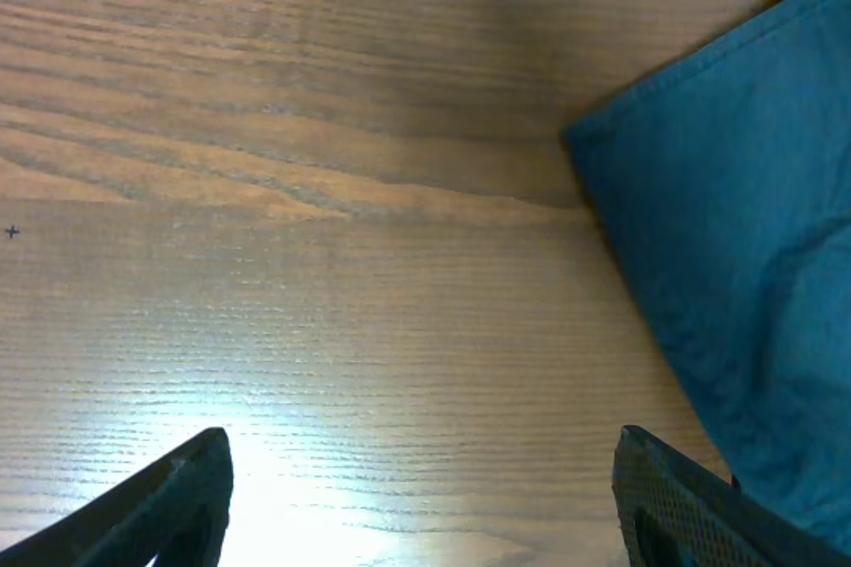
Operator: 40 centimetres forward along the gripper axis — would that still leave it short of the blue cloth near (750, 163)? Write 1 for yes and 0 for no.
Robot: 0
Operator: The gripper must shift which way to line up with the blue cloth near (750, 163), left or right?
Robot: right
